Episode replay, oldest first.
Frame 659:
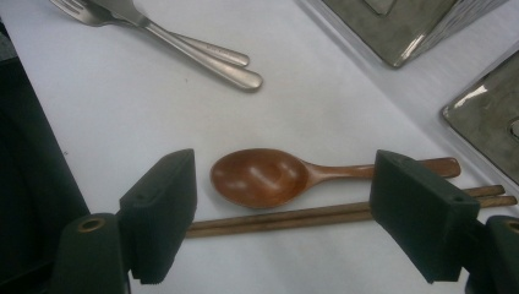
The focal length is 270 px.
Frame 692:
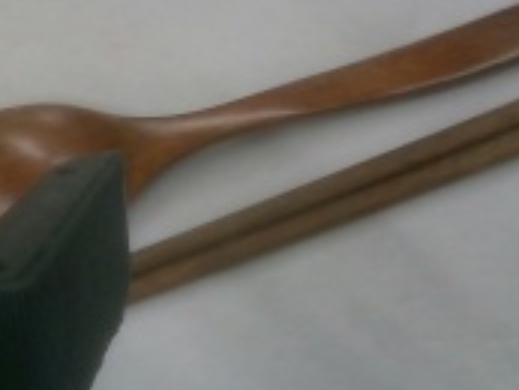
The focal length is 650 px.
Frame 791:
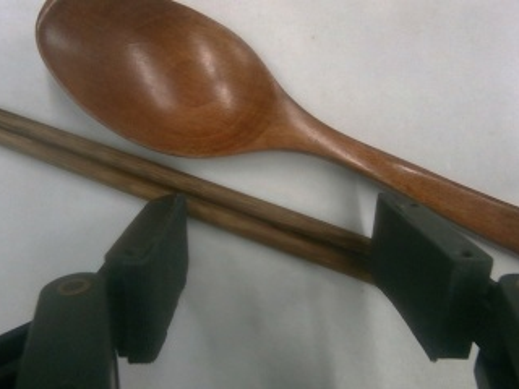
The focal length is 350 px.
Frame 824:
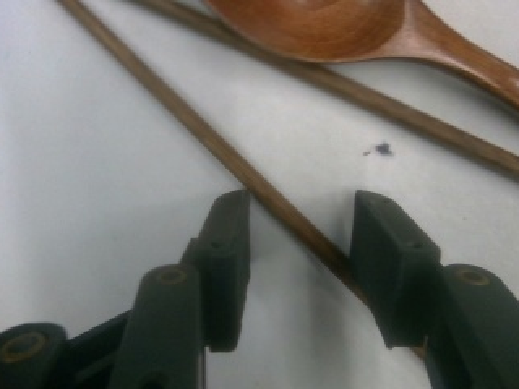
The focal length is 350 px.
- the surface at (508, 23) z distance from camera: 10 centimetres
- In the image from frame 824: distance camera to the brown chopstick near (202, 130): 11 centimetres
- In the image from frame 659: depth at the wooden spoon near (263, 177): 17 centimetres
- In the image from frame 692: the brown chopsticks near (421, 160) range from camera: 17 centimetres
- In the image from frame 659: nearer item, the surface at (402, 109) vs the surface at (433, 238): the surface at (433, 238)
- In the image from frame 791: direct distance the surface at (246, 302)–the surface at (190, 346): 2 centimetres
